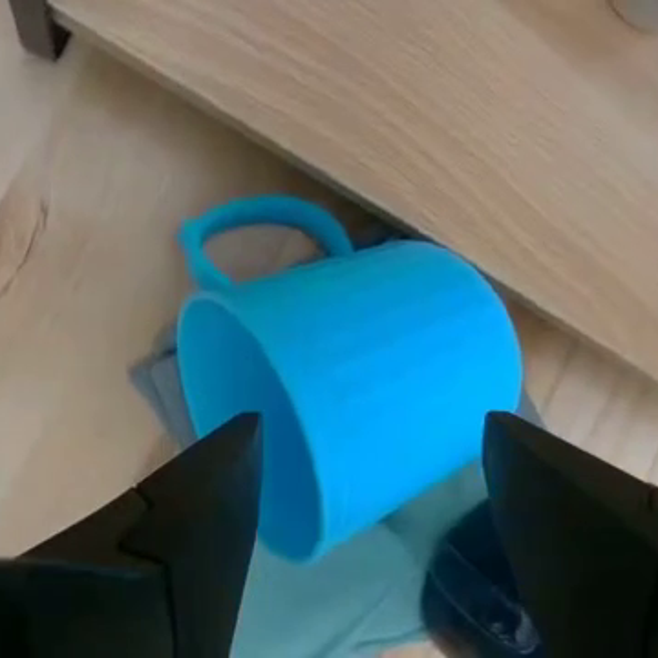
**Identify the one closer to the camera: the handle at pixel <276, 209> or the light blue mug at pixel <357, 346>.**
The light blue mug.

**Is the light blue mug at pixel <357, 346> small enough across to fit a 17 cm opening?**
Yes.

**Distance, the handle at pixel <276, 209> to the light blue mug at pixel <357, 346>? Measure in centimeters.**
8.9 cm.

